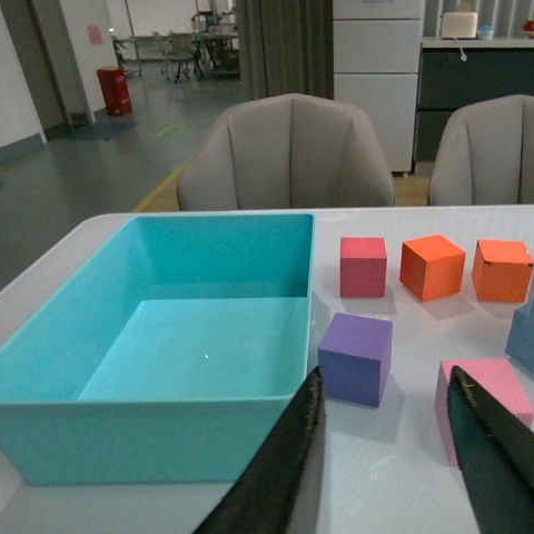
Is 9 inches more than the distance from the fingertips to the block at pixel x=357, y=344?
no
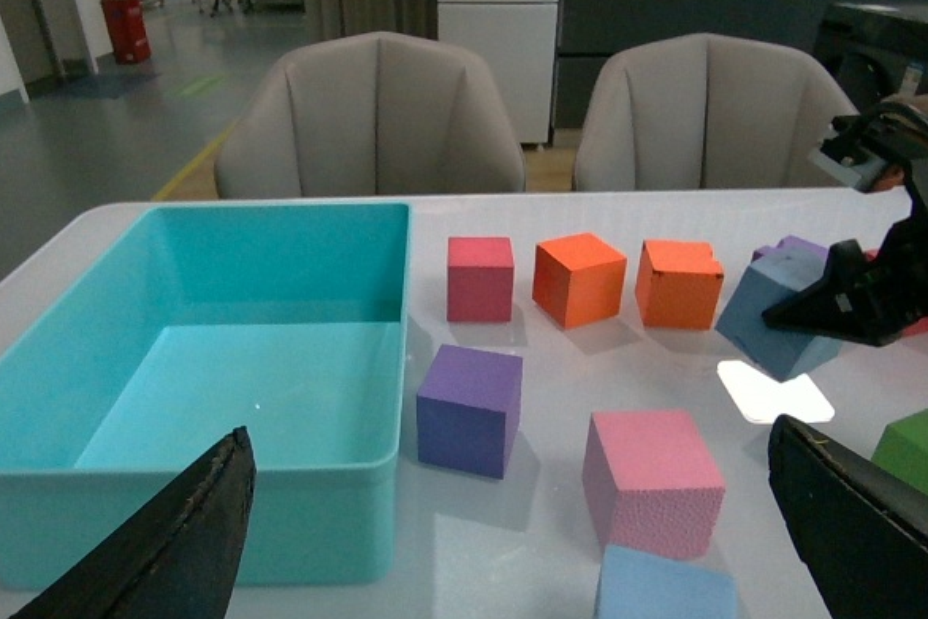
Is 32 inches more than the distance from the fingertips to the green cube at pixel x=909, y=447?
yes
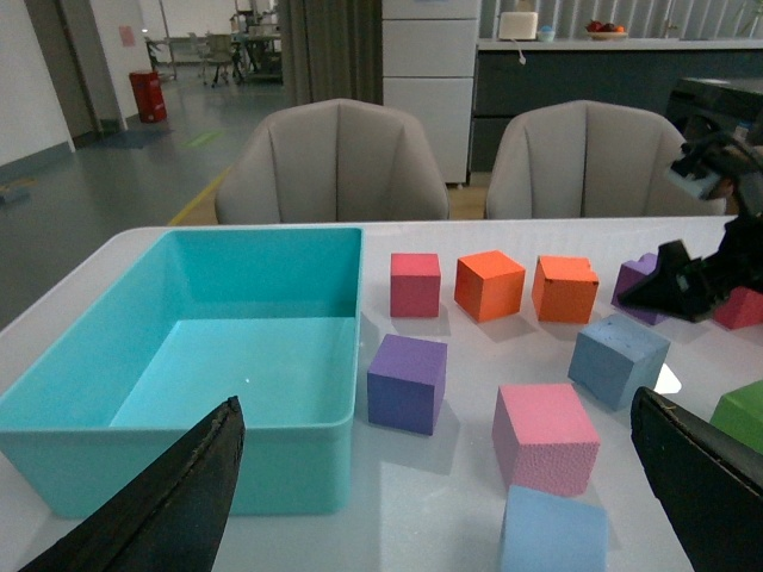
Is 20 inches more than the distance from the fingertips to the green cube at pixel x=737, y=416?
yes
